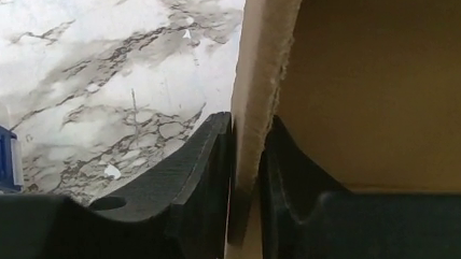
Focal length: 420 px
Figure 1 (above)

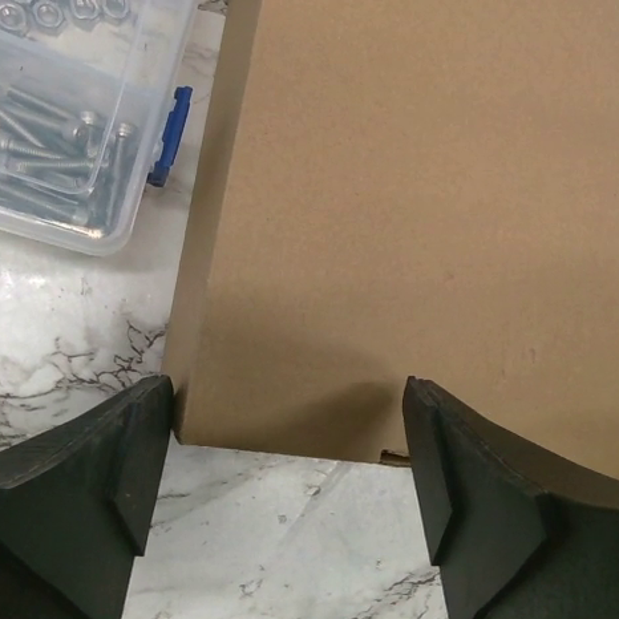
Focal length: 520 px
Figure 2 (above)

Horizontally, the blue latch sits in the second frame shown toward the left.
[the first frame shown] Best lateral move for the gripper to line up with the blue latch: left.
